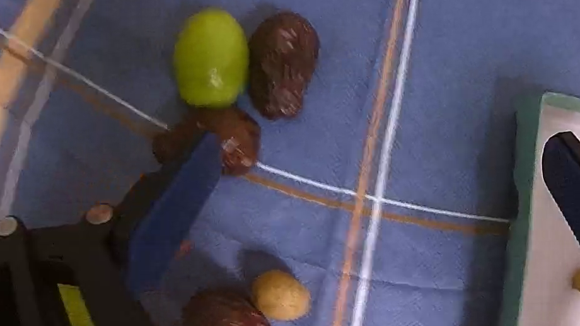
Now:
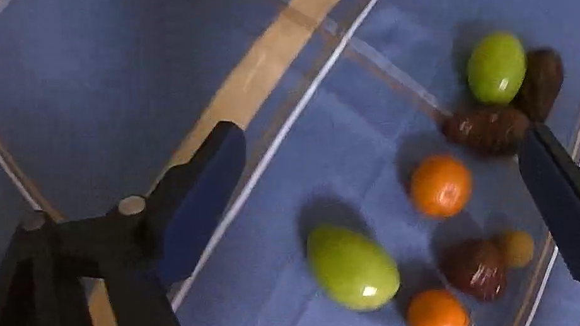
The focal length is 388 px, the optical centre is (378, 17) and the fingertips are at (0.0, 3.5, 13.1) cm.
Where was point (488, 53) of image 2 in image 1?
[193, 43]
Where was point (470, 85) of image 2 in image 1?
[179, 87]
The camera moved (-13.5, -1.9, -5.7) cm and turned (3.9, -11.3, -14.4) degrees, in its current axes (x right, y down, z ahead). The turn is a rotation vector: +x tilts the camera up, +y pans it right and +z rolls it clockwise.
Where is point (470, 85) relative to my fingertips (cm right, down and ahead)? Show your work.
Match in image 1: (179, 87)
Lens distortion: too large to triangulate
Depth by eye ≈ 25.2 cm
Right of the camera ≈ 6.2 cm
Down from the camera ≈ 4.5 cm
Offset = (right, down, depth) - fingertips = (6.2, 4.5, 25.2) - (0.0, 3.5, 13.1) = (6.2, 1.0, 12.1) cm
Between the fingers? no
